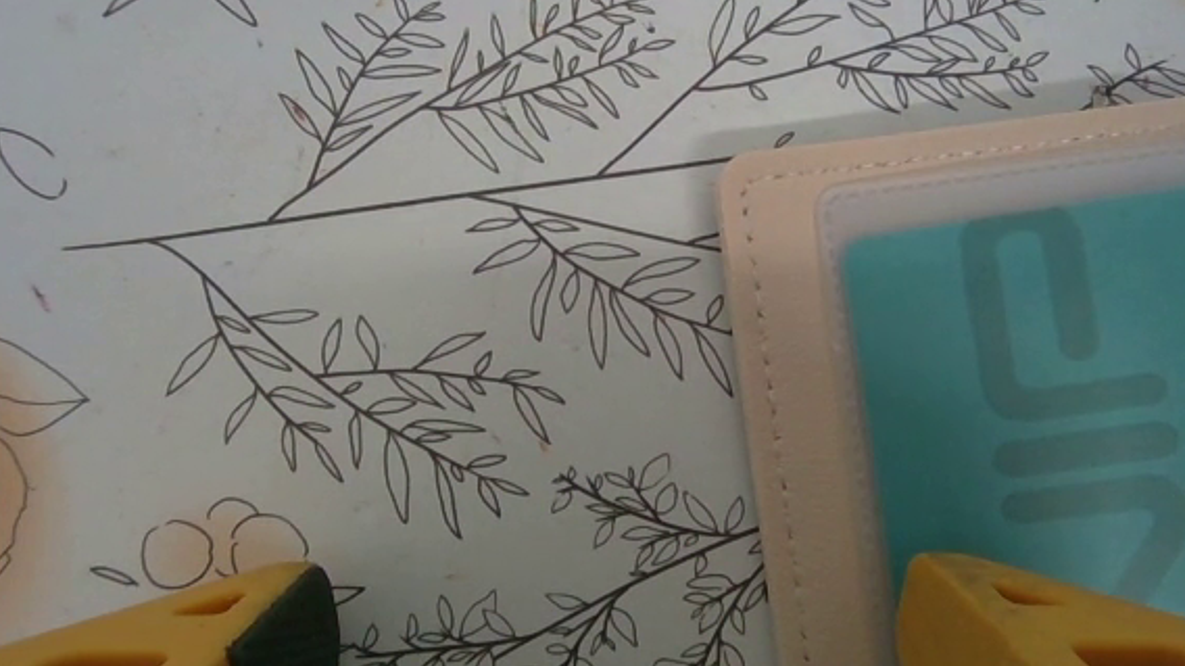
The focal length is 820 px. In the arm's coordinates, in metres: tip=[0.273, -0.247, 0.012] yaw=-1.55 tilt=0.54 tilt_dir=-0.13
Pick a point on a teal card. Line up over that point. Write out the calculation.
Teal card: pixel (1046, 399)
Going straight down, the gripper lands at: (610, 588)
Gap right in the picture ≈ 0.051 m
Gap up in the picture ≈ 0.022 m
Picture right, in the arm's axes = (cos(yaw), sin(yaw)) = (cos(-1.55), sin(-1.55)) = (0.021, -1.000)
Picture up, in the arm's axes = (-sin(yaw), cos(yaw)) = (1.000, 0.021)
Move = gap right * picture right + gap up * picture up = 0.051 * (0.021, -1.000) + 0.022 * (1.000, 0.021) = (0.023, -0.051) m
New position = tip + move = (0.273, -0.247) + (0.023, -0.051) = (0.296, -0.298) m
Length of the move = sqrt(0.023^2 + (-0.051)^2) = 0.056 m
Already lined up (within 0.02 m)? 0.056 >= 0.02, so no
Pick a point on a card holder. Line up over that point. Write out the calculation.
Card holder: pixel (770, 420)
Going straight down, the gripper lands at: (610, 588)
Gap right in the picture ≈ 0.019 m
Gap up in the picture ≈ 0.020 m
Picture right, in the arm's axes = (cos(yaw), sin(yaw)) = (cos(-1.55), sin(-1.55)) = (0.021, -1.000)
Picture up, in the arm's axes = (-sin(yaw), cos(yaw)) = (1.000, 0.021)
Move = gap right * picture right + gap up * picture up = 0.019 * (0.021, -1.000) + 0.020 * (1.000, 0.021) = (0.020, -0.019) m
New position = tip + move = (0.273, -0.247) + (0.020, -0.019) = (0.293, -0.266) m
Length of the move = sqrt(0.020^2 + (-0.019)^2) = 0.028 m
Already lined up (within 0.02 m)? 0.028 >= 0.02, so no
